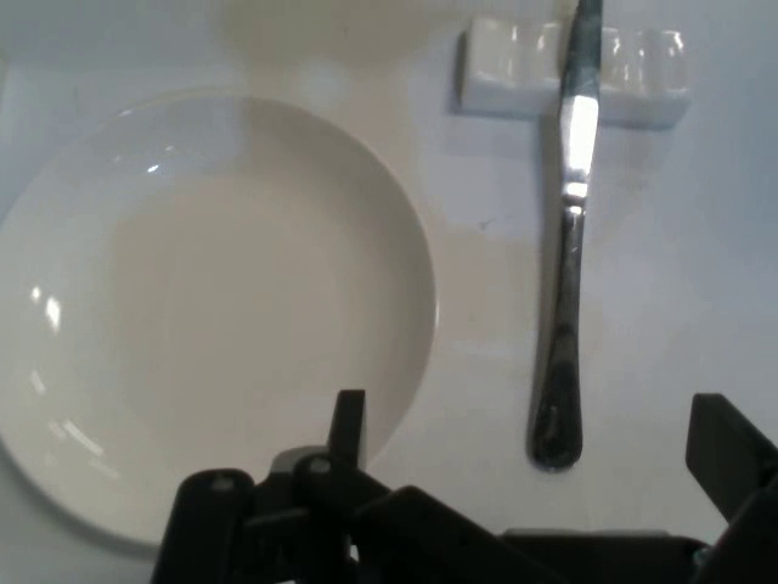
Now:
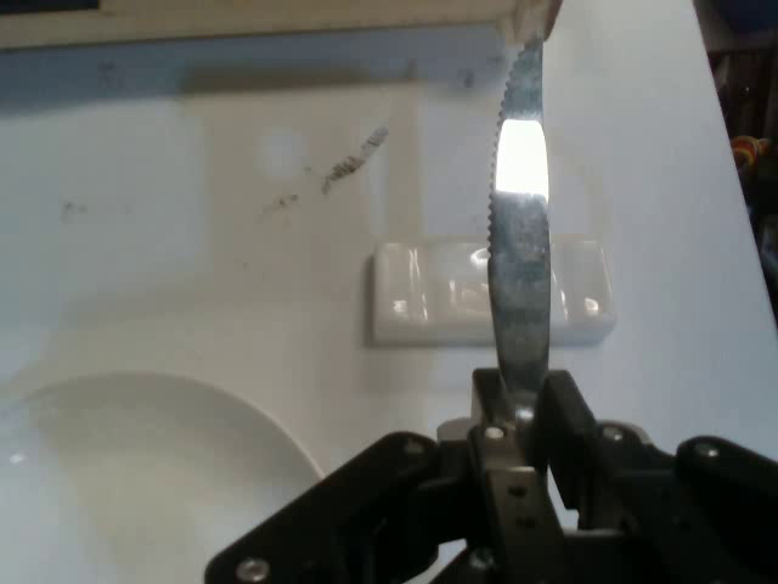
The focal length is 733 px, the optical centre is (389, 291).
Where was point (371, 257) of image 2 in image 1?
[464, 33]
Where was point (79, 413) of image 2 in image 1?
[200, 138]
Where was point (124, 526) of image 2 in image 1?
[235, 242]
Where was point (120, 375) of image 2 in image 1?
[238, 106]
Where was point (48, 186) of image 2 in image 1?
out of view
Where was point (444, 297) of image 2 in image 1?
[532, 67]
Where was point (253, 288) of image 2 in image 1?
[352, 55]
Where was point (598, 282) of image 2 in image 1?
[679, 65]
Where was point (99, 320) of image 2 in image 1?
[212, 71]
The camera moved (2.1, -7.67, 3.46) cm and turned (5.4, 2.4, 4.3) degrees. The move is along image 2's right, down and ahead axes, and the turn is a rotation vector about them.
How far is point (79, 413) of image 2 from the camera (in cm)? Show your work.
Same point in image 1: (200, 138)
Lens distortion: small
Corrected for the turn = (200, 138) rotated by (-5.4, -2.4, -4.3) degrees = (161, 223)
Shift in y = 223 - 413 = -190 px
Pixels from centre = 223 - 291 = -68 px
Depth = (focal length * move down - pixels from centre * move ahead) / shift = (733 * (-7.67) - (-68) * 3.46) / (-190) = (-5622.11 - (-235.28)) / (-190) = -5386.83 / (-190) = 28.4 cm
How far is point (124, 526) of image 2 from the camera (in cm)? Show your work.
Same point in image 1: (235, 242)
Lens distortion: small
Corrected for the turn = (235, 242) rotated by (-5.4, -2.4, -4.3) degrees = (202, 324)
Shift in y = 324 - 526 = -202 px
Pixels from centre = 324 - 291 = 33 px
Depth = (focal length * move down - pixels from centre * move ahead) / shift = (733 * (-7.67) - 33 * 3.46) / (-202) = (-5622.11 - 114.18) / (-202) = -5736.29 / (-202) = 28.4 cm
